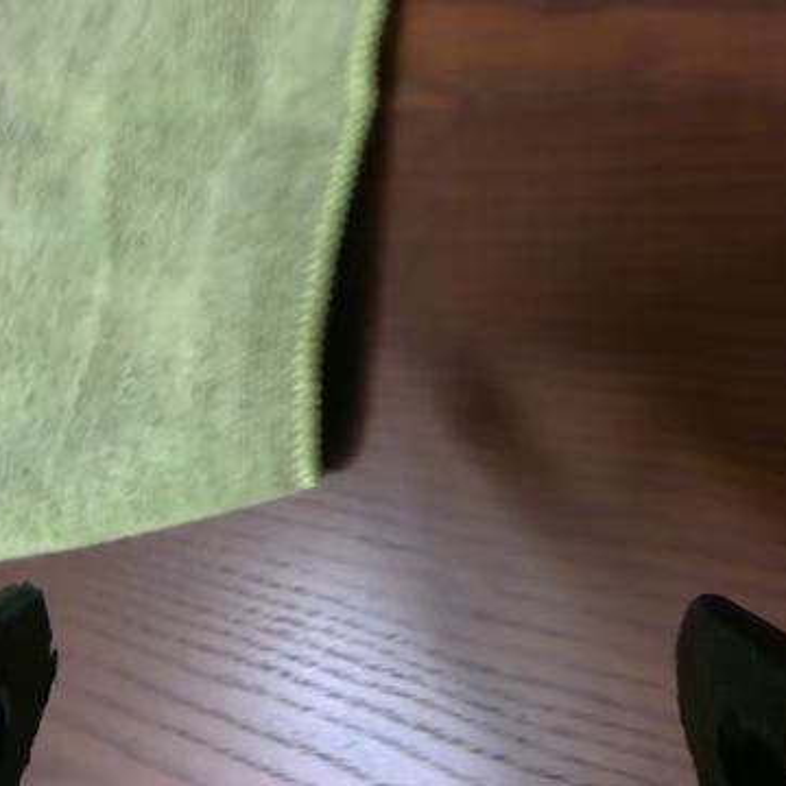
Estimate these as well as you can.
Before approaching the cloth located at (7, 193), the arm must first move 4.0in left and 1.5in up.
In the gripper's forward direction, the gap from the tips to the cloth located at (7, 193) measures 5.3in.
